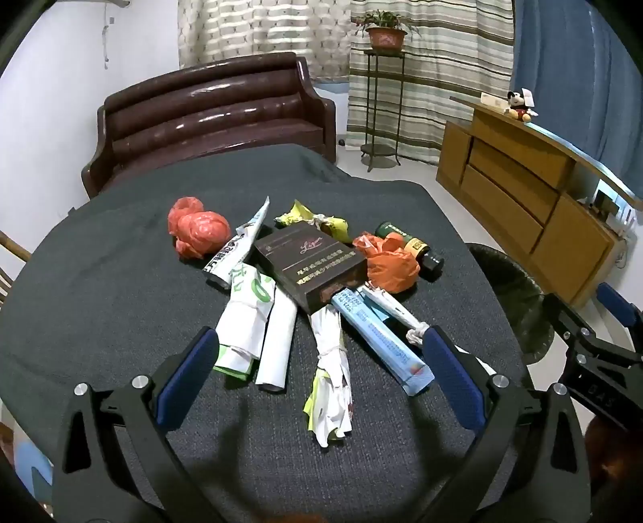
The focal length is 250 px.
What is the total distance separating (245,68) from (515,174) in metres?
2.017

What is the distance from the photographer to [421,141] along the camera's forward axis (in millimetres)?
1779

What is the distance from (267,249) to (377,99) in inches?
79.70

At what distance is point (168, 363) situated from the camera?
0.071 meters

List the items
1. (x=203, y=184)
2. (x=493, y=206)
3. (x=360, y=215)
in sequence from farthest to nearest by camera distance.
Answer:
1. (x=493, y=206)
2. (x=203, y=184)
3. (x=360, y=215)

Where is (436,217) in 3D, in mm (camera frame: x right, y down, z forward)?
(133, -49, 263)

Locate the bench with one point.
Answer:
(100,302)

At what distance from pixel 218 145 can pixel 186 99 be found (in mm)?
633

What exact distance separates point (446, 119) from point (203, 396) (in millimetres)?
2120

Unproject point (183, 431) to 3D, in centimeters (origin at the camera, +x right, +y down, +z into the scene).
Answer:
(-8.6, 10.6, 10.7)

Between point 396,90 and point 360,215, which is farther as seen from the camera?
point 396,90

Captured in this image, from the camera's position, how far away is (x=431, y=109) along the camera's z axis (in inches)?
61.23

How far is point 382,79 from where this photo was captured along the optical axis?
1.531 metres

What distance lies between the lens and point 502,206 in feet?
3.322

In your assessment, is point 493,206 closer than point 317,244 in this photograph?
No

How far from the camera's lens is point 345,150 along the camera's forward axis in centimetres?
208.3

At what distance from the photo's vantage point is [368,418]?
120 mm

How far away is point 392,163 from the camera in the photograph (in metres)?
1.825
